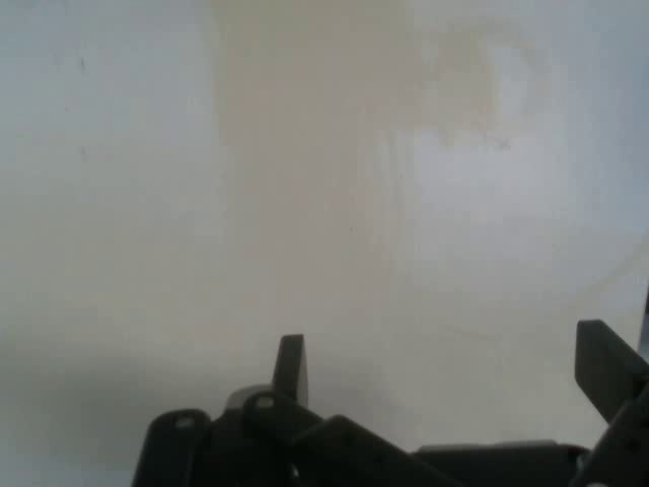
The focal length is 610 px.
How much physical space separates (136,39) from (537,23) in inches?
9.15

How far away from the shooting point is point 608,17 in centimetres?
36.2

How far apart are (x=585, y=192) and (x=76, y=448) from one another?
1.081 feet

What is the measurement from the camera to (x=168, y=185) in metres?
0.355

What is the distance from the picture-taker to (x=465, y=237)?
0.360m

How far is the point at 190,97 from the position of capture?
0.355 m

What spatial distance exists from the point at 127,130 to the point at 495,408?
267 mm

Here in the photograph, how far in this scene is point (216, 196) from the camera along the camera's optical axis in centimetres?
35.6

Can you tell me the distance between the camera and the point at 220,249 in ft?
1.168

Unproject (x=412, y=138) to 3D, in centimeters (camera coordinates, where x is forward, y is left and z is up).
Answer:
(35.9, -5.1, 6.1)

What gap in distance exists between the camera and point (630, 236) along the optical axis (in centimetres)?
36.2

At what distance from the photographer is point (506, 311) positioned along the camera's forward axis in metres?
0.360

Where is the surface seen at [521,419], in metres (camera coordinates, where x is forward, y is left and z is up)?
(0.360, -0.114, -0.103)

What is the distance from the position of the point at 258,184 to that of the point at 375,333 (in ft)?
0.364

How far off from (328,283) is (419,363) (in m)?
0.071

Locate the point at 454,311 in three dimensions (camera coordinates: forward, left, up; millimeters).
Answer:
(359, -76, -41)

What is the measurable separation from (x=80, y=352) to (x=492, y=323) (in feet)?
0.782

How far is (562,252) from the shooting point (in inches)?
14.21
